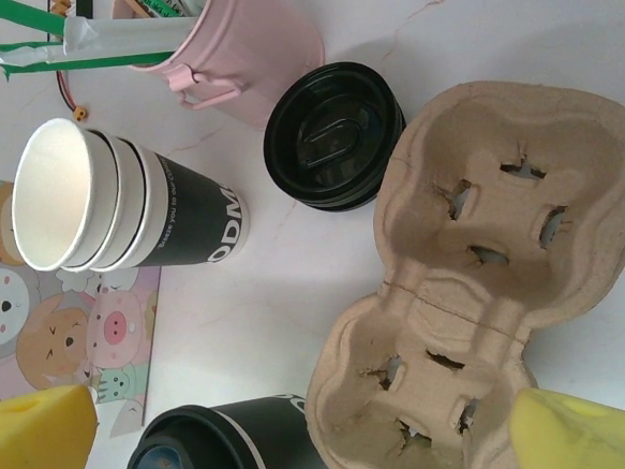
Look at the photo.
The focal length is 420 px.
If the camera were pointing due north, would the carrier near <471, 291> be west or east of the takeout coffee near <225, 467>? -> East.
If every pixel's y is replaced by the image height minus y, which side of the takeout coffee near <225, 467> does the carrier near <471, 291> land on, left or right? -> Right.
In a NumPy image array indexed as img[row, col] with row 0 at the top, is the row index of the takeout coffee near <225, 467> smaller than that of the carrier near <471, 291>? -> No.
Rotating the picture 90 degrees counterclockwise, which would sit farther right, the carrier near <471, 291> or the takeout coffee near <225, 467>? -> The takeout coffee.
